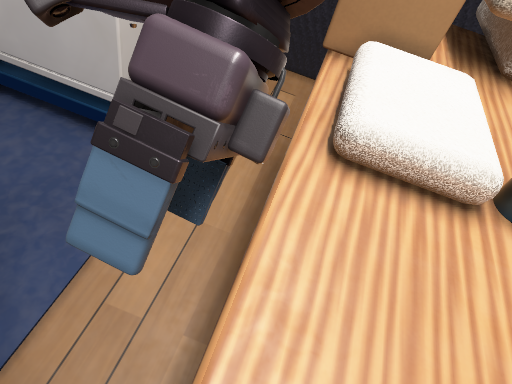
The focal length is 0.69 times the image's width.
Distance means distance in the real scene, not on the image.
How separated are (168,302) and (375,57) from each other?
0.893 meters

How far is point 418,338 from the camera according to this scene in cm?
35.8

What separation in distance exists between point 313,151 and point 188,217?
0.301 meters

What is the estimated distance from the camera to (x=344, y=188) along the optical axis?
485mm

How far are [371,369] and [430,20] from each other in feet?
2.131

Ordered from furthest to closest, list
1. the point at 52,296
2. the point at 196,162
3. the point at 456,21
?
the point at 456,21 → the point at 52,296 → the point at 196,162

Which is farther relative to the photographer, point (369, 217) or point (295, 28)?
point (295, 28)

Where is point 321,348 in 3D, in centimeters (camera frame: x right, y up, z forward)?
(6.1, -14.5, 32.9)

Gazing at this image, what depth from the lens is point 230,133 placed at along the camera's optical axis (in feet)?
0.622

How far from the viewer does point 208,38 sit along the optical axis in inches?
6.23

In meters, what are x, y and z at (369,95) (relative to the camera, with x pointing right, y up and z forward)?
(0.169, 0.144, 0.531)

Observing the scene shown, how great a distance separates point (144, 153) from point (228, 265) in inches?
44.15

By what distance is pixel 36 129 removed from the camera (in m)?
1.452

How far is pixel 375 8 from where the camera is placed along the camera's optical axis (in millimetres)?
697

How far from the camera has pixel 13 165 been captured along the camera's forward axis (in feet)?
4.291

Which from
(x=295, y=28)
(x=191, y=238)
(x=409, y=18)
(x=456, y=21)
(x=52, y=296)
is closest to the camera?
(x=409, y=18)

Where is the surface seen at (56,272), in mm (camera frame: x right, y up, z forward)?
(-604, -244, 1078)

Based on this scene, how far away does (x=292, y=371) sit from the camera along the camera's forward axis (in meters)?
0.310

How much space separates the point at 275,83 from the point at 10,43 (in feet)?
4.323

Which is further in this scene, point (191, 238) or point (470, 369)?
point (191, 238)

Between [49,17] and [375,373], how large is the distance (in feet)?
1.204

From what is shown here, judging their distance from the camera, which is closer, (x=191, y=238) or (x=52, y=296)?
(x=52, y=296)

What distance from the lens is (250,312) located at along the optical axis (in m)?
0.337
